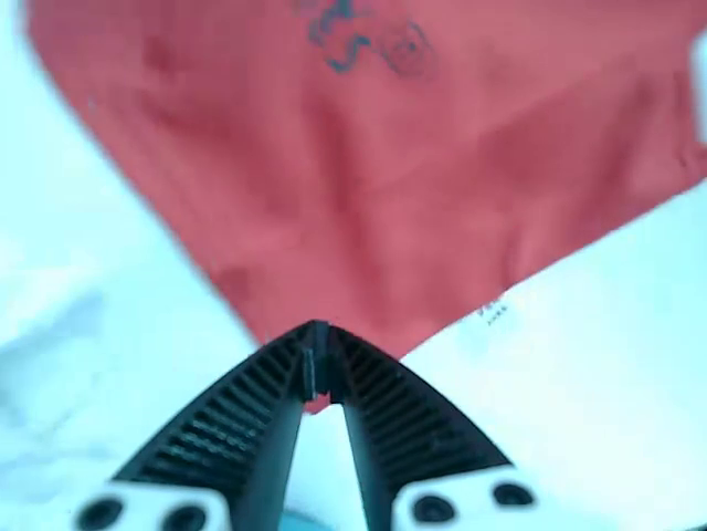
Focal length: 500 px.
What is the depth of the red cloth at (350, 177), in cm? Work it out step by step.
Physical size ≈ 18.8 cm
Opposite edges: (128, 177), (698, 177)
Size in the image = 698 − 128 = 570 px
Distance = focal length × physical size ÷ size in the image = 500 × 18.8 ÷ 570 = 16.5 cm
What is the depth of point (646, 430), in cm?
18.7
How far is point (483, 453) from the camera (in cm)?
8.5
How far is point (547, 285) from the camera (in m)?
0.174
